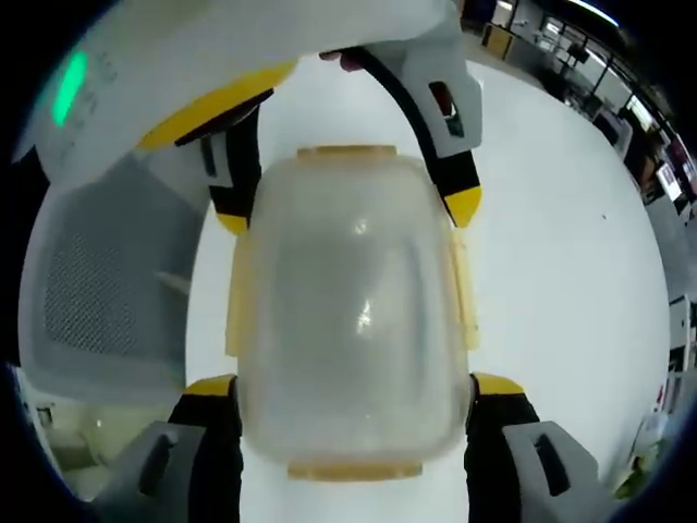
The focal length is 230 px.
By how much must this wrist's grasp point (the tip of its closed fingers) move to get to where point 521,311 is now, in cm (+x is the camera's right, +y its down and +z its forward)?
(14.2, -1.6, 3.7)

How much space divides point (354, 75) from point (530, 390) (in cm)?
48.4

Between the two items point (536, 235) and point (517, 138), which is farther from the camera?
point (517, 138)

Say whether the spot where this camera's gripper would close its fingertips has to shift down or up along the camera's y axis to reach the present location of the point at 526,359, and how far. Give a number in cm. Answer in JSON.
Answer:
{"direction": "down", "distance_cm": 2.6}

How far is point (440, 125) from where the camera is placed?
0.212 ft

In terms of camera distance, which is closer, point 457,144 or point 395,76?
point 395,76

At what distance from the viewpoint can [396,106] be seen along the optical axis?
250mm

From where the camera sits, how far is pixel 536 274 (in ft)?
0.576

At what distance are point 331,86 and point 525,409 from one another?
40.5 centimetres

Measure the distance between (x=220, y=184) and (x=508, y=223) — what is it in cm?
24.4

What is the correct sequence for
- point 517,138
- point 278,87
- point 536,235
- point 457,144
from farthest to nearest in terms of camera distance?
1. point 278,87
2. point 517,138
3. point 536,235
4. point 457,144

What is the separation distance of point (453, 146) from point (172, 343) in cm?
25.0

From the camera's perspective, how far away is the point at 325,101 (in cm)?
25.5

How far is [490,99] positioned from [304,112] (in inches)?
13.32

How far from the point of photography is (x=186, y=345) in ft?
0.514

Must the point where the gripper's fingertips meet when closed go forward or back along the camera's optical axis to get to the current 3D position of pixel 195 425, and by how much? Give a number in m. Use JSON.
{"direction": "back", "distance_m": 0.078}

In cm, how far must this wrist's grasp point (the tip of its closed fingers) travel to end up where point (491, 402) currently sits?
7.5

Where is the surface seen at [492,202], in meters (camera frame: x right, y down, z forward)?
(0.146, -0.068, 0.200)

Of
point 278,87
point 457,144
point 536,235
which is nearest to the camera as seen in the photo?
point 457,144

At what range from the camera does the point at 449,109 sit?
0.060 m

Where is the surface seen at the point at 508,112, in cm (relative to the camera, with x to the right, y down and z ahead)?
(28.0, -27.8, 27.0)

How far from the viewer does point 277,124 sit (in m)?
0.240

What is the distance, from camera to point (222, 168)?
0.089 m

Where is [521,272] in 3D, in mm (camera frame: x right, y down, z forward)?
(161, 5, 176)

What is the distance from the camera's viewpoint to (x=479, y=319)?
0.538 ft

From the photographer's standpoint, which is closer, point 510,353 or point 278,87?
point 510,353

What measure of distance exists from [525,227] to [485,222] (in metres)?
0.057
